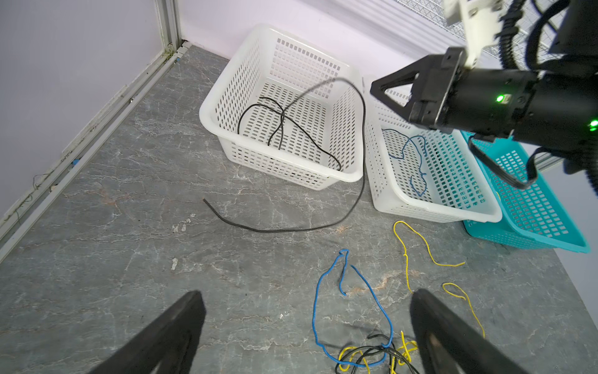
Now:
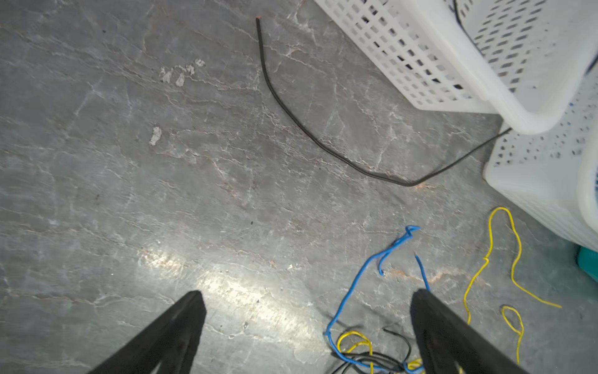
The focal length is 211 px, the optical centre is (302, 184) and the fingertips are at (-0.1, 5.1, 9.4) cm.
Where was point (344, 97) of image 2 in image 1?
[276, 200]
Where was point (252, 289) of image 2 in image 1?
[260, 344]
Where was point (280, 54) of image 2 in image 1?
[235, 194]
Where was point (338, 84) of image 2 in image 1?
[271, 196]
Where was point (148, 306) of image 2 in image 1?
out of view
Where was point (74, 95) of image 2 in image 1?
[124, 259]
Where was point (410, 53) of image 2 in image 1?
[295, 171]
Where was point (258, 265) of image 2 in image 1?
[258, 324]
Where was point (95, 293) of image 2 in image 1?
out of view
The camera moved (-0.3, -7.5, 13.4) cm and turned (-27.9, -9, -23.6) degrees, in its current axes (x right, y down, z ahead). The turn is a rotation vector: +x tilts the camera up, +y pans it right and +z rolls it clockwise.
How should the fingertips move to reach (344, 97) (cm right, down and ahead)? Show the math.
In image 1: (276, 200)
Lens distortion: small
With the camera's turn undone = (276, 200) rotated by (27.9, 9, 23.6) degrees = (326, 89)
Shift in x = 326 - 344 = -18 px
Pixels from centre = 326 - 302 = 24 px
Depth = (focal length * move right - pixels from centre * move ahead) / shift = (211 * (-0.3) - 24 * 13.4) / (-18) = (-63.3 - 321.6) / (-18) = -384.9 / (-18) = 21.4 cm
Right of the camera: about 4.3 cm
Down from the camera: about -8.2 cm
From the fingertips = (right, down, depth) - fingertips = (4.3, -8.2, 21.4) - (-0.1, 5.1, 9.4) = (4.4, -13.3, 12.0) cm
Between the fingers? no
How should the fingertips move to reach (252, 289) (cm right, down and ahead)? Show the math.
In image 1: (260, 344)
Lens distortion: small
With the camera's turn undone = (260, 344) rotated by (27.9, 9, 23.6) degrees = (268, 202)
Shift in y = 202 - 289 = -87 px
Pixels from centre = 202 - 184 = 18 px
Depth = (focal length * move down - pixels from centre * move ahead) / shift = (211 * (-7.5) - 18 * 13.4) / (-87) = (-1582.5 - 241.2) / (-87) = -1823.7 / (-87) = 21.0 cm
Right of the camera: about -5.0 cm
Down from the camera: about 9.8 cm
From the fingertips = (right, down, depth) - fingertips = (-5.0, 9.8, 21.0) - (-0.1, 5.1, 9.4) = (-4.9, 4.7, 11.6) cm
Between the fingers? no
